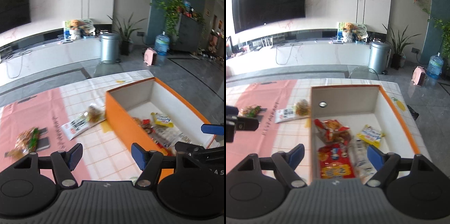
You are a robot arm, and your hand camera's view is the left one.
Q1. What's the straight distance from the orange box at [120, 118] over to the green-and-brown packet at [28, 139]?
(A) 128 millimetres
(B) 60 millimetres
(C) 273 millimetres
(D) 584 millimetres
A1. (C) 273 millimetres

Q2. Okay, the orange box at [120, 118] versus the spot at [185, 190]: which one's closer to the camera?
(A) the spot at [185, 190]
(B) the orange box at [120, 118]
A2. (A) the spot at [185, 190]

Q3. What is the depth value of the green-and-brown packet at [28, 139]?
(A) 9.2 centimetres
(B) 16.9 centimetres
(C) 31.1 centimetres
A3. (C) 31.1 centimetres

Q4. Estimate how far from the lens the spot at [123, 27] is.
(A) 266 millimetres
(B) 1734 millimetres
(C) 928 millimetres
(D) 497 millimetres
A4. (B) 1734 millimetres

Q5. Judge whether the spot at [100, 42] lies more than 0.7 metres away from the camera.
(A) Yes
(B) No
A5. (A) Yes

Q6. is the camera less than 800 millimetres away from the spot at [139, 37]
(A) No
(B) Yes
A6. (A) No

